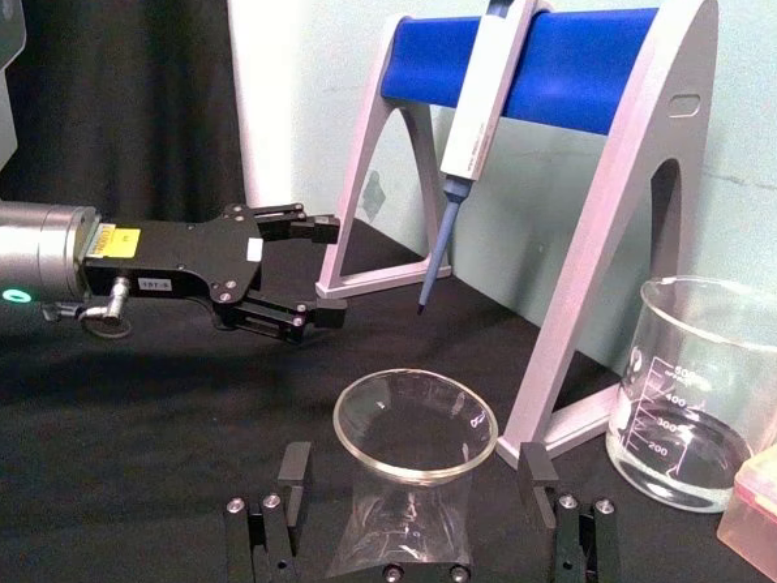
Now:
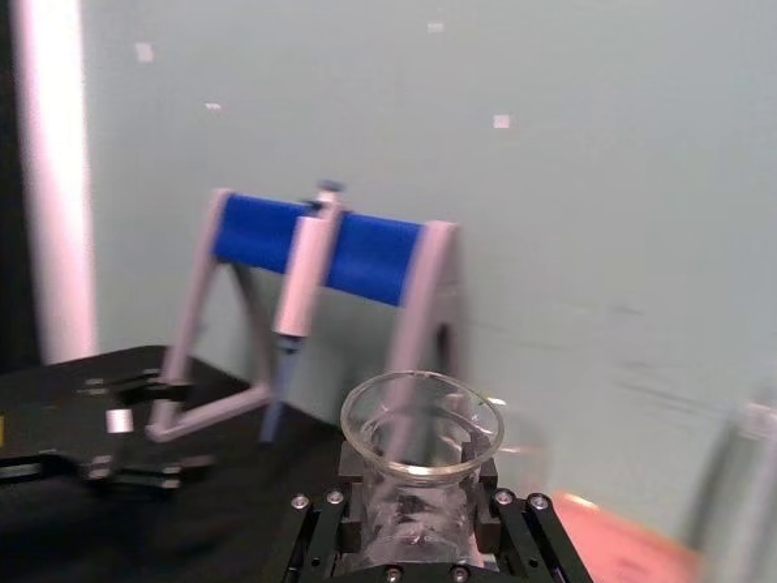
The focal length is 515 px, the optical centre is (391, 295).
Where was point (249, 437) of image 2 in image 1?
[411, 307]
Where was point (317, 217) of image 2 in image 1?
[499, 14]
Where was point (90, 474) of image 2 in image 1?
[220, 297]
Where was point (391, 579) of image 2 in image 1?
on the gripper
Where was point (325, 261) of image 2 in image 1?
[506, 77]
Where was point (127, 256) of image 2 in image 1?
[316, 123]
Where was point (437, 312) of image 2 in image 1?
[664, 142]
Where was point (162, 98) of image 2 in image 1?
out of view
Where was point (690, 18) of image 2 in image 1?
out of view
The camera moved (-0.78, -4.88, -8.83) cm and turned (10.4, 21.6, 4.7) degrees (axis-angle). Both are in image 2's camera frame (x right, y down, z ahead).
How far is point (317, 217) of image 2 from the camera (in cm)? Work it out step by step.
Match in image 1: (499, 14)
Lens distortion: small
With the camera's turn undone = (499, 14) rotated by (-10.4, -21.6, -4.7) degrees = (283, 126)
Parallax in y = 126 − 217 = -91 px
Pixels from centre = 126 − 295 = -169 px
Depth = (focal length × move down − pixels from centre × move ahead) ÷ parallax = (515 × (-4.88) − (-169) × (-8.83)) ÷ (-91) = (-2513.2 − 1492.27) ÷ (-91) = -4005.47 ÷ (-91) = 44.0 cm
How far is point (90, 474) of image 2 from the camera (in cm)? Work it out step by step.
Match in image 1: (220, 297)
Lens distortion: small
With the camera's turn undone = (220, 297) rotated by (-10.4, -21.6, -4.7) degrees = (-43, 432)
Parallax in x = -43 − 90 = -133 px
Pixels from centre = -43 − 391 = -434 px
Depth = (focal length × move right − pixels from centre × move ahead) ÷ parallax = (515 × (-0.78) − (-434) × (-8.83)) ÷ (-133) = (-401.7 − 3832.22) ÷ (-133) = -4233.92 ÷ (-133) = 31.8 cm
